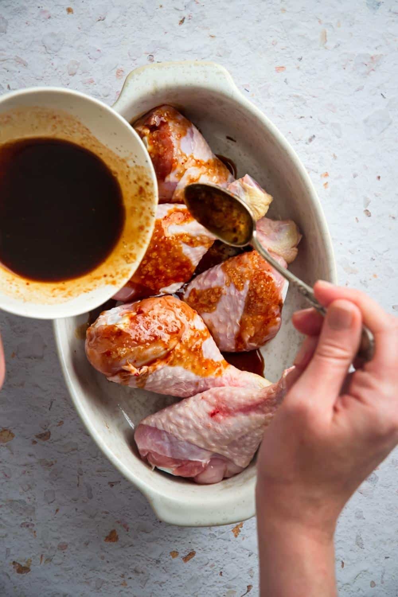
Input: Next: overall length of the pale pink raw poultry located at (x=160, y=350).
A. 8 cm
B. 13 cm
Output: B.
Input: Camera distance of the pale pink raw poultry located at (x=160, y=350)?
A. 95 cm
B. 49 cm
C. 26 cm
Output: B.
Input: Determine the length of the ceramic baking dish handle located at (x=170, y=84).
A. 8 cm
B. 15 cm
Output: A.
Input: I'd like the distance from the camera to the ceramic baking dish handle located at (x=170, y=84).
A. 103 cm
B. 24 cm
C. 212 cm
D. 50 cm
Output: D.
